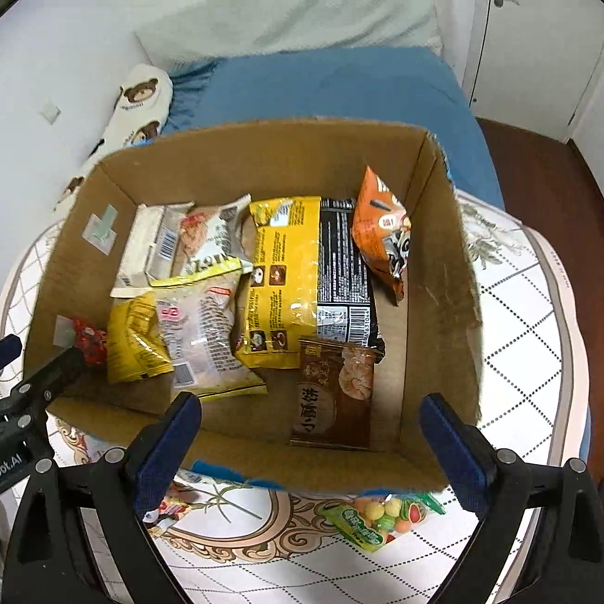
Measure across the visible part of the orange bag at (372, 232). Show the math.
Real size ~ 4.8 cm
Edges: (351, 230), (410, 237)
Size in pixels = sqrt((410 - 351)**2 + (237 - 230)**2) = 59 px
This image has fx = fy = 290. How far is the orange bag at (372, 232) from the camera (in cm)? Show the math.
Depth = focal length * real size / size in pixels = 290 * 4.8 / 59 = 23.6 cm
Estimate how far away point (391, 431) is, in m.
0.223
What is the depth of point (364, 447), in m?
0.211
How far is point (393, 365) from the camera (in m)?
0.239
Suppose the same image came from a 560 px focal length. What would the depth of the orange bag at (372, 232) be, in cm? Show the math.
Depth = focal length * real size / size in pixels = 560 * 4.8 / 59 = 45.6 cm
